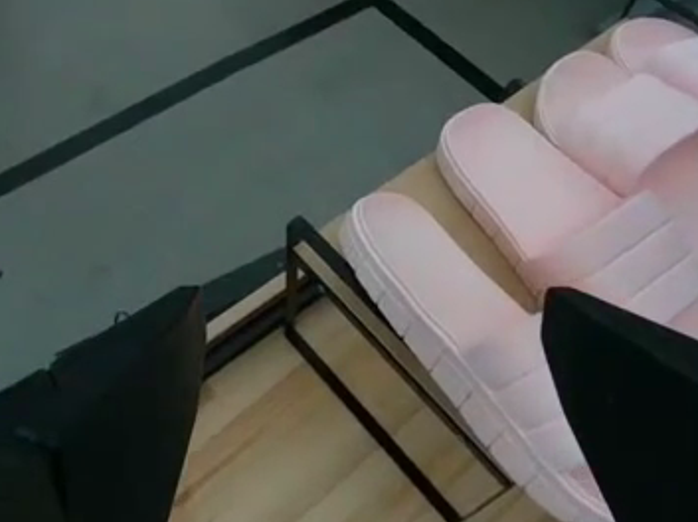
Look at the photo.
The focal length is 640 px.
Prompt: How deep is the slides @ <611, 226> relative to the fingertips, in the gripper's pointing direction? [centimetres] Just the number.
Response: 26.7

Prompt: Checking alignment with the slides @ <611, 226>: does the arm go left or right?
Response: right

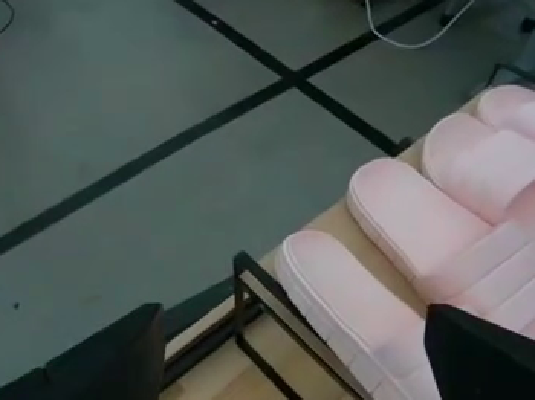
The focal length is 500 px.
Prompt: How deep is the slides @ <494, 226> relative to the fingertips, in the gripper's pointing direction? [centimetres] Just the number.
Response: 31.7

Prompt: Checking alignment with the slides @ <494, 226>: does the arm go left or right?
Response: right

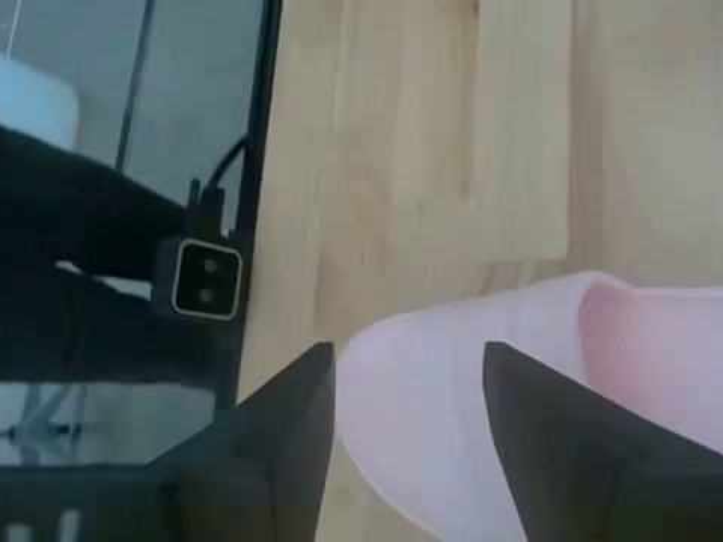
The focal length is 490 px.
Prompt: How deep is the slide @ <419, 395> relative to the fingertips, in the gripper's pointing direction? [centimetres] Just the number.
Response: 6.9

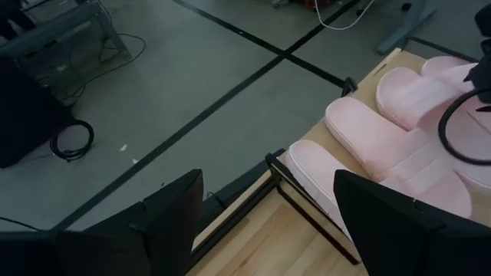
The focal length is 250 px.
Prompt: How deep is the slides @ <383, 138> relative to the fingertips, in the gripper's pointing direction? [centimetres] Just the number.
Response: 27.5

